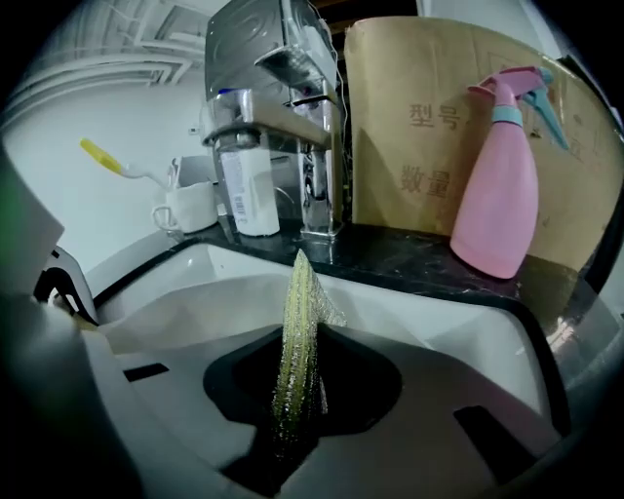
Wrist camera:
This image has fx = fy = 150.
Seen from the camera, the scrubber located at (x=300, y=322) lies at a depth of 8.4 cm.
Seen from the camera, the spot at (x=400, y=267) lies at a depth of 11.4 cm.
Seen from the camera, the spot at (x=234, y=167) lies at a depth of 15.4 cm.
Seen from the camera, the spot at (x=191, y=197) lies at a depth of 22.2 cm.
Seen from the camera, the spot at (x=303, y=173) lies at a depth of 15.2 cm.
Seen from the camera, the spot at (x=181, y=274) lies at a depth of 20.8 cm.
